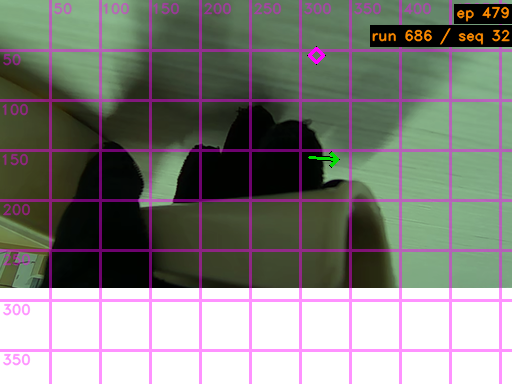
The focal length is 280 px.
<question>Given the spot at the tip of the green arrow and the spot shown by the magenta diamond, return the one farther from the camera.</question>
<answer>the spot at the tip of the green arrow</answer>
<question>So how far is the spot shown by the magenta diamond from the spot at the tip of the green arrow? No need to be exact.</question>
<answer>6 cm</answer>
